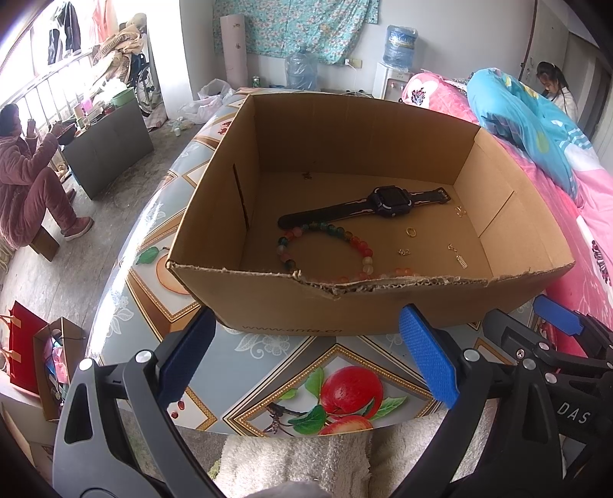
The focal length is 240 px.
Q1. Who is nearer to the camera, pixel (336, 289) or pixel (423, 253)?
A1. pixel (336, 289)

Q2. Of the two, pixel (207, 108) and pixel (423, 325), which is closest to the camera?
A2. pixel (423, 325)

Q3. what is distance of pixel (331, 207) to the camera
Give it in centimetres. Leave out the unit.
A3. 26.5

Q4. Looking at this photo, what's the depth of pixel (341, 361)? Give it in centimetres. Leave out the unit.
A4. 17.6

